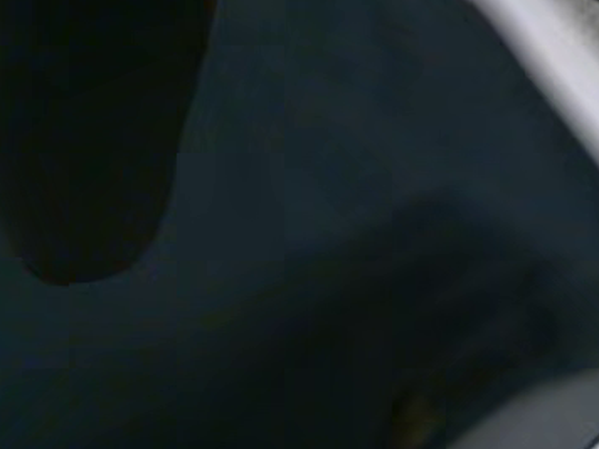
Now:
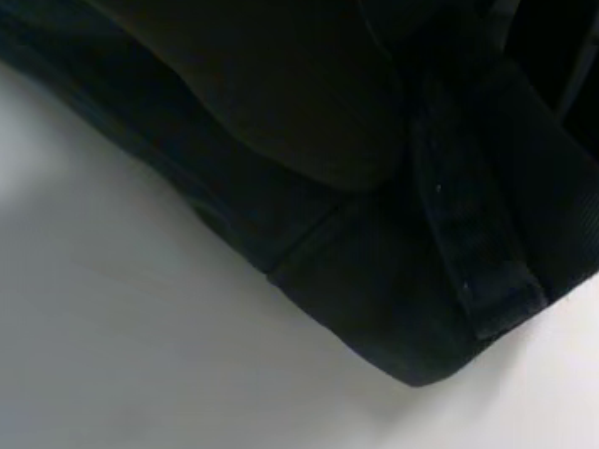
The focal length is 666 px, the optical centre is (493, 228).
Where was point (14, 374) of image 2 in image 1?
out of view
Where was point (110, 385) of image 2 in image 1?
out of view
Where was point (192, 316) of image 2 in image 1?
out of view
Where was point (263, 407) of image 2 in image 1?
out of view
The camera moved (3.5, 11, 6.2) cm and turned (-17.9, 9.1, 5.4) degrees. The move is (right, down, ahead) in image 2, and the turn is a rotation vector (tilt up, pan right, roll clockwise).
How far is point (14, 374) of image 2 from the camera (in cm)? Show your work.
In image 1: out of view, so can't triangulate
Estimated depth ≈ 12.0 cm
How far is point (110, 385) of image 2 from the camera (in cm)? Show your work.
In image 1: out of view, so can't triangulate
Estimated depth ≈ 12.9 cm
